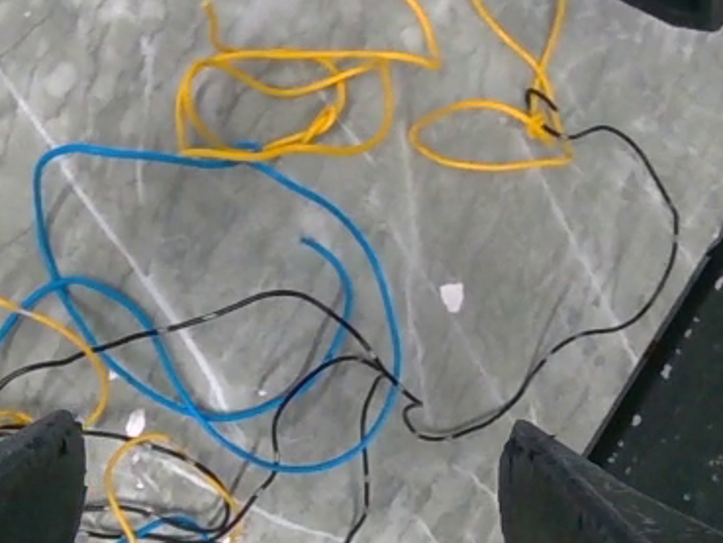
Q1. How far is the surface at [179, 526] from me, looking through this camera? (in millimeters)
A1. 241 mm.

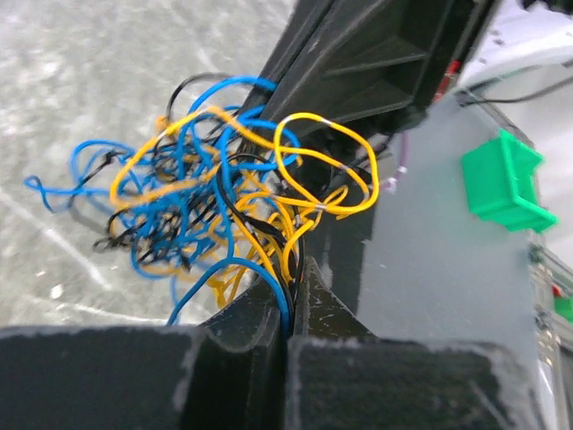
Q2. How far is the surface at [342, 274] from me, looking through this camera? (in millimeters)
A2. 399 mm.

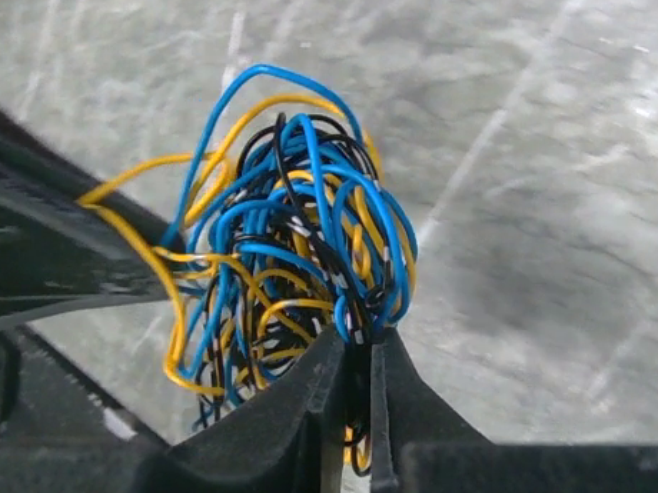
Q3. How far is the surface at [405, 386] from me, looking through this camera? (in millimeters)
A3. 100 mm.

